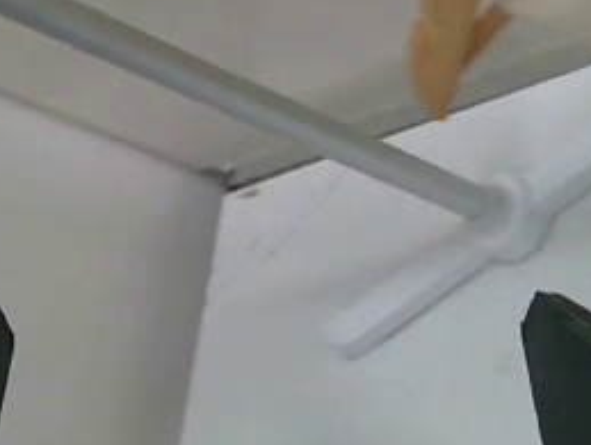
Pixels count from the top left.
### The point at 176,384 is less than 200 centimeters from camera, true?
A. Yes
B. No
A

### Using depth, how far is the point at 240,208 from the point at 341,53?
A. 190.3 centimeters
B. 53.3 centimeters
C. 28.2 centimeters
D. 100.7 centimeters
C

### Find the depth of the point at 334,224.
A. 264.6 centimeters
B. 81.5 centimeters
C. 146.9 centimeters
B

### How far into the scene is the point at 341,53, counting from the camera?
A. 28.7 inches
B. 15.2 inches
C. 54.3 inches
A

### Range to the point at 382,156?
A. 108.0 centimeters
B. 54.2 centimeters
B

